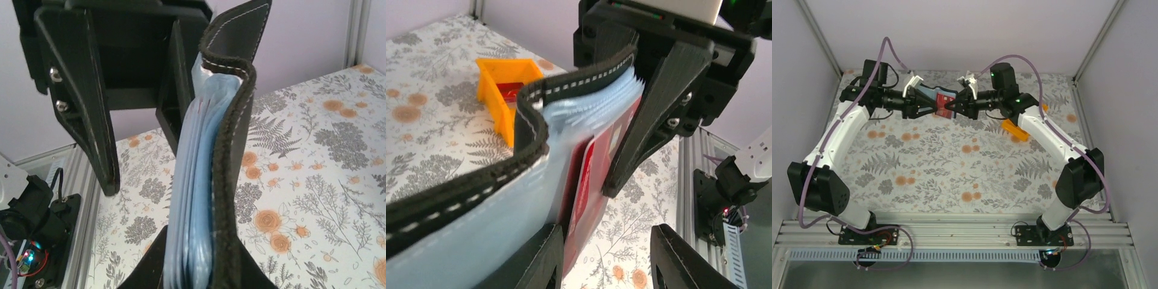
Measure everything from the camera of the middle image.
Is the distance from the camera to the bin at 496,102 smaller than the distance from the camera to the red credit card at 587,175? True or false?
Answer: False.
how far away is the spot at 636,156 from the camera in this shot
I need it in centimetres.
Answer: 11.9
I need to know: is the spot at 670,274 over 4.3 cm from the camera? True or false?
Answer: True.
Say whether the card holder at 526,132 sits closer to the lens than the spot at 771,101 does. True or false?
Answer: True.
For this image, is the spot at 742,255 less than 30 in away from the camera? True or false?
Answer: True.
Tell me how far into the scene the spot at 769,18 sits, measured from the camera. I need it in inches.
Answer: 6.9
